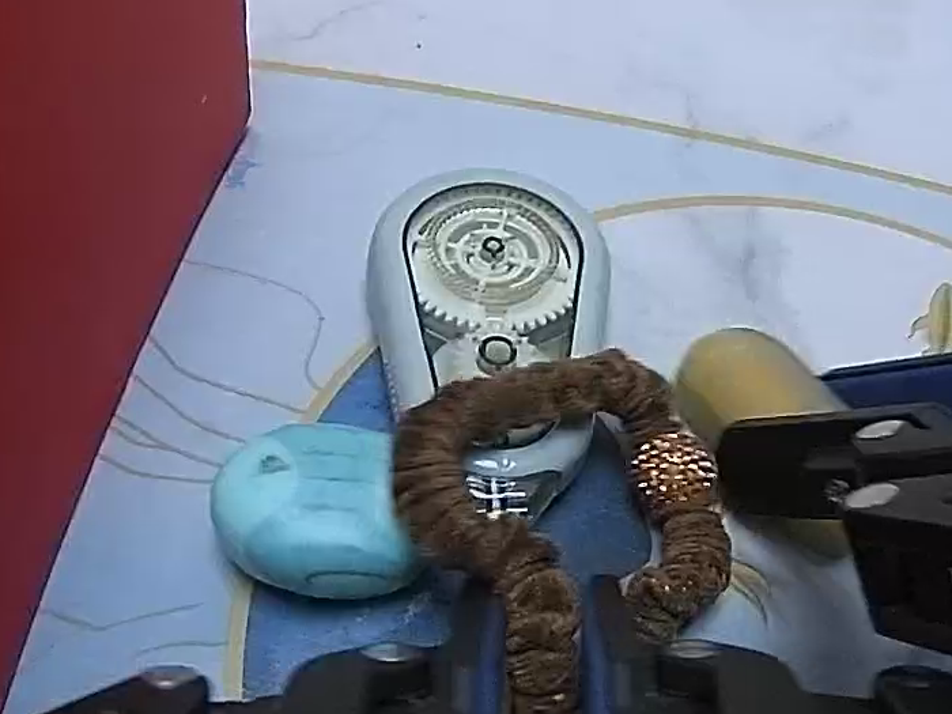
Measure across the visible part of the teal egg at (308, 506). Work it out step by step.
True size ≈ 3.0 cm
Opposite edges: (290, 426), (330, 598)
Apparent size = √((330 - 290)² + (598 - 426)²) = 177 px
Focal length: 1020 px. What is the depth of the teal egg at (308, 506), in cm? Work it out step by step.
Distance from the camera = focal length × true size / apparent size = 1020 × 3.0 / 177 = 17.3 cm
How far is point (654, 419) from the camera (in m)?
0.183
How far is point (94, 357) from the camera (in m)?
0.178
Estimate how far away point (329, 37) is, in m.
0.276
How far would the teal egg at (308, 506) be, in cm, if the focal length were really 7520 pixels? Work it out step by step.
Distance from the camera = focal length × true size / apparent size = 7520 × 3.0 / 177 = 127.5 cm
